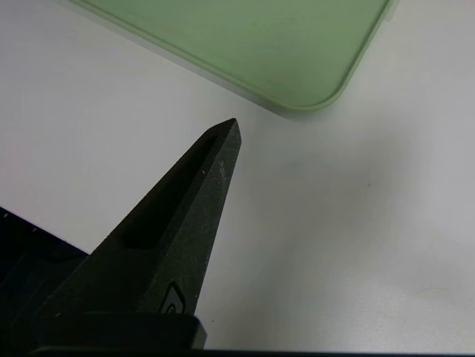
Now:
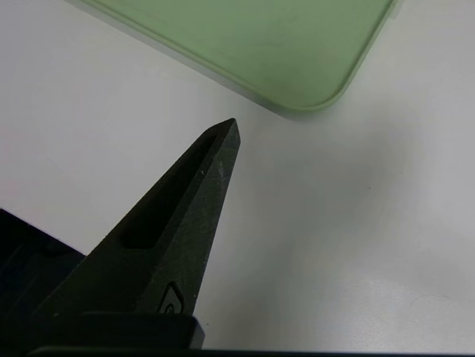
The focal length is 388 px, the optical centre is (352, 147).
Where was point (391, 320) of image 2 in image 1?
[394, 314]
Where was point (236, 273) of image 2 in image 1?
[240, 271]
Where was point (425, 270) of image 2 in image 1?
[425, 264]
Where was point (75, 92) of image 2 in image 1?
[80, 97]
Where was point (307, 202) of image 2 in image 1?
[309, 200]
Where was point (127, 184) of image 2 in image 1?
[132, 186]
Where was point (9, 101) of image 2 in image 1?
[15, 108]
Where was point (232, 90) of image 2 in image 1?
[233, 92]
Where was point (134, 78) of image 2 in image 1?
[137, 83]
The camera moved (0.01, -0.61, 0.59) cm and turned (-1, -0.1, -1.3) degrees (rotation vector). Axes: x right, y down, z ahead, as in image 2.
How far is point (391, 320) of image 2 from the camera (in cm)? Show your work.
Same point in image 1: (394, 314)
Lens distortion: small
Without the rotation = (394, 314) rotated by (1, 0.1, 1.3) degrees = (391, 307)
Disparity in y = 307 - 320 = -13 px
Pixels from centre = 307 - 147 = 160 px
Depth = (focal length * move down - pixels from centre * move ahead) / disparity = (388 * (-0.61) - 160 * 0.59) / (-13) = (-236.68 - 94.4) / (-13) = -331.08 / (-13) = 25.5 cm
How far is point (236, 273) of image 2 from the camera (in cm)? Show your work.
Same point in image 1: (240, 271)
Lens distortion: small
Without the rotation = (240, 271) rotated by (1, 0.1, 1.3) degrees = (239, 261)
Disparity in y = 261 - 273 = -12 px
Pixels from centre = 261 - 147 = 114 px
Depth = (focal length * move down - pixels from centre * move ahead) / disparity = (388 * (-0.61) - 114 * 0.59) / (-12) = (-236.68 - 67.26) / (-12) = -303.94 / (-12) = 25.3 cm
